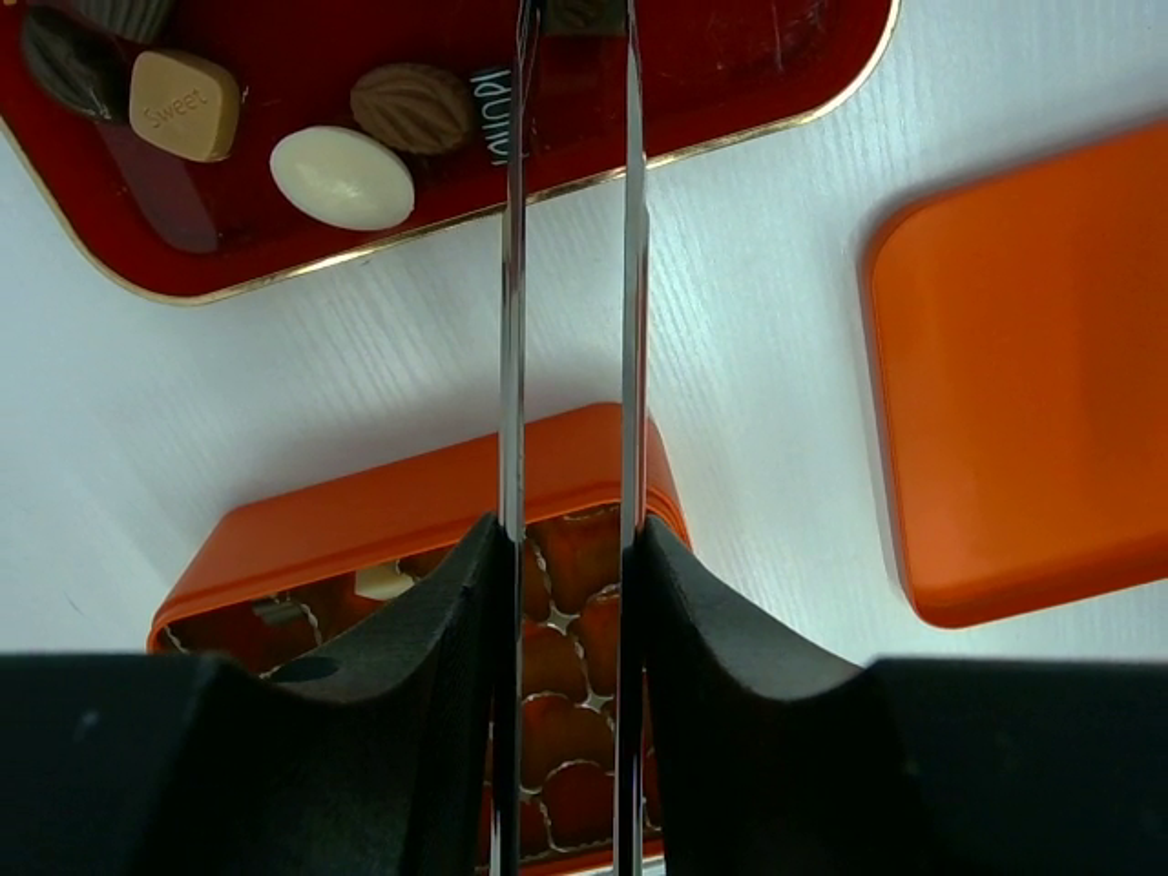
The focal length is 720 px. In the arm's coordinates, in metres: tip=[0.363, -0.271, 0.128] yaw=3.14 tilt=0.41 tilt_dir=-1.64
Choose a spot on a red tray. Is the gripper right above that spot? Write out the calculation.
Red tray: pixel (767, 75)
Spot straight below the gripper: (563, 348)
Error right in the picture: about 0.060 m
Error up in the picture: about 0.085 m
Picture right, in the arm's axes = (cos(yaw), sin(yaw)) = (cos(3.14), sin(3.14)) = (-1.000, 0.002)
Picture up, in the arm's axes = (-sin(yaw), cos(yaw)) = (-0.002, -1.000)
Move = error right * picture right + error up * picture up = 0.060 * (-1.000, 0.002) + 0.085 * (-0.002, -1.000) = (-0.060, -0.085) m
Target = tip + move = (0.363, -0.271) + (-0.060, -0.085) = (0.303, -0.356) m
Length of the move = sqrt((-0.060)^2 + (-0.085)^2) = 0.104 m
Lined up (within 0.02 m)? 0.104 >= 0.02, so no
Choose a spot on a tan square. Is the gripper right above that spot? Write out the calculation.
Tan square: pixel (185, 103)
Spot straight below the gripper: (563, 348)
Error right in the picture: about -0.103 m
Error up in the picture: about 0.079 m
Picture right, in the arm's axes = (cos(yaw), sin(yaw)) = (cos(3.14), sin(3.14)) = (-1.000, 0.002)
Picture up, in the arm's axes = (-sin(yaw), cos(yaw)) = (-0.002, -1.000)
Move = error right * picture right + error up * picture up = -0.103 * (-1.000, 0.002) + 0.079 * (-0.002, -1.000) = (0.103, -0.079) m
Target = tip + move = (0.363, -0.271) + (0.103, -0.079) = (0.466, -0.350) m
Length of the move = sqrt(0.103^2 + (-0.079)^2) = 0.130 m
Lined up (within 0.02 m)? 0.130 >= 0.02, so no
